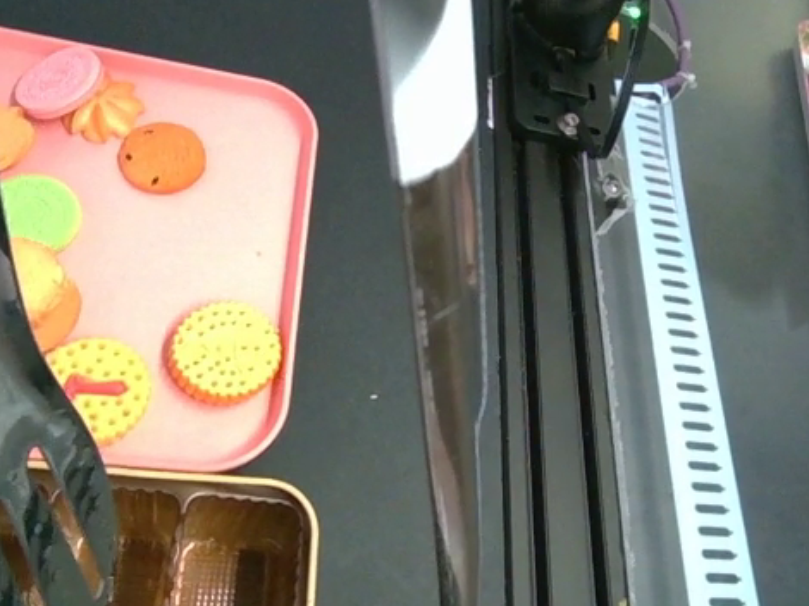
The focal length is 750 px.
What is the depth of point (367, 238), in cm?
40.2
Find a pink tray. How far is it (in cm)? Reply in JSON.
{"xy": [174, 252], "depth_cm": 36.2}
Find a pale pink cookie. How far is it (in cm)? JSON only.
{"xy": [57, 85], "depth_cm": 37.3}
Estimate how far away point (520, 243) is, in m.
0.439
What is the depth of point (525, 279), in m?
0.425
